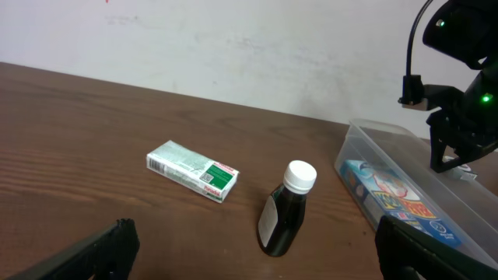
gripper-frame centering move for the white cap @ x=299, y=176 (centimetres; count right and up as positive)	(4.8, -6.6)
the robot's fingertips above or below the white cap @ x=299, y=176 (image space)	below
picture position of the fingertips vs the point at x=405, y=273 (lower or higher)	higher
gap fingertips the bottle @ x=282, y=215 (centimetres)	17.4
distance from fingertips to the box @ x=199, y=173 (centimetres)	24.9
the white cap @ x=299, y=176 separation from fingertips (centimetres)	15.6
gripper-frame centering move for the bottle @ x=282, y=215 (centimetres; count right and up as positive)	(3.4, -11.2)
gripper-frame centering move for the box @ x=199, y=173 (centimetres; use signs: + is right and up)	(-6.7, -11.5)
